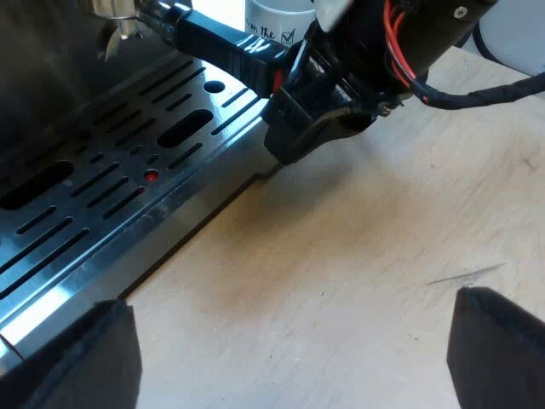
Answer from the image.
How far does the camera sit from the bare wooden worktop at (366,256), in cm?
=> about 41.1cm
Nearer to camera: the espresso machine at (52,69), or the white mug at (278,18)?
=> the espresso machine
Calculate the distance from the bare wooden worktop at (366,256) to the surface at (220,289). (Unit: cm)
=> about 11.8cm
Tell me the distance between the surface at (94,192) and the surface at (218,273). (Unit: cm)
=> about 10.6cm
